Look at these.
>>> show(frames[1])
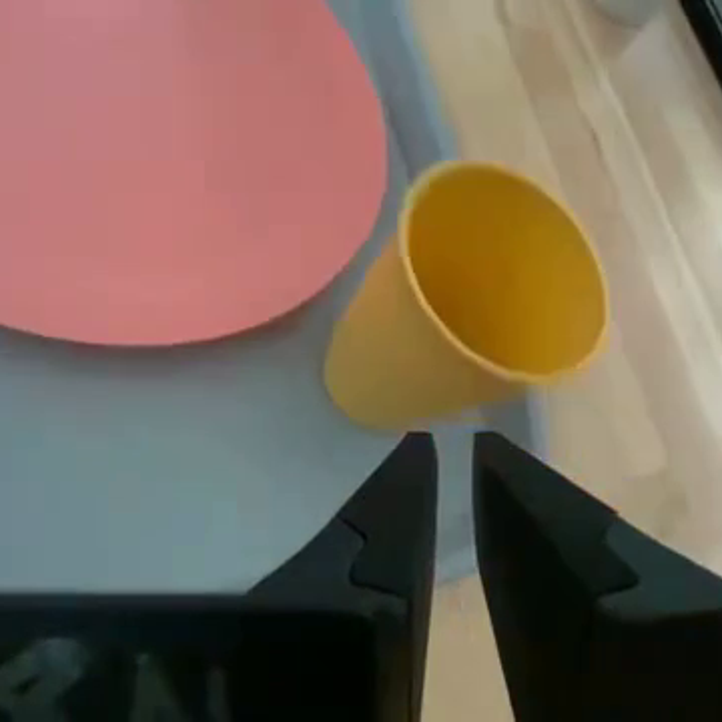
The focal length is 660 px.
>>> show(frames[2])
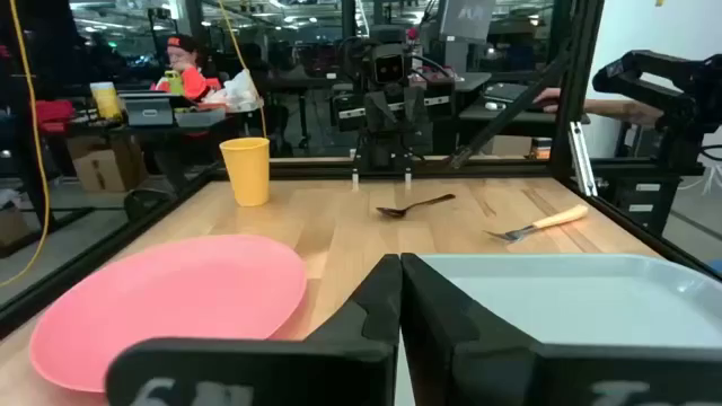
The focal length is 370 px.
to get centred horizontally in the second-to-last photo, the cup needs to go left.
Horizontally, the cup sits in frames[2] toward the left.
